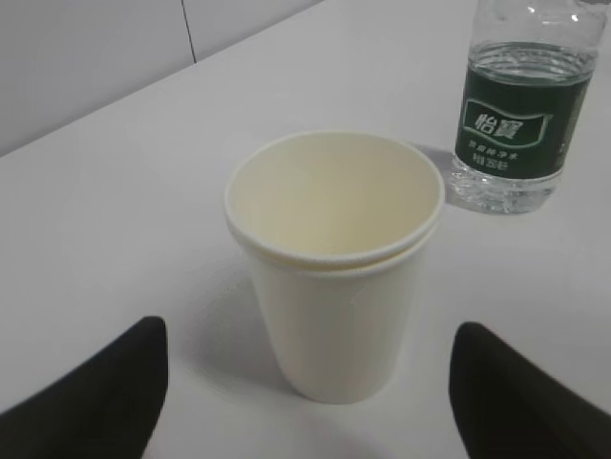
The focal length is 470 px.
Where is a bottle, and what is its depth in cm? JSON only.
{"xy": [520, 111], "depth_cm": 23.9}
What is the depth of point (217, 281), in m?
0.248
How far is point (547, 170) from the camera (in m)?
0.260
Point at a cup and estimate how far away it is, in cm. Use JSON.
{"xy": [334, 262], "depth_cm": 12.8}
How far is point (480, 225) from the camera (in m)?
0.273
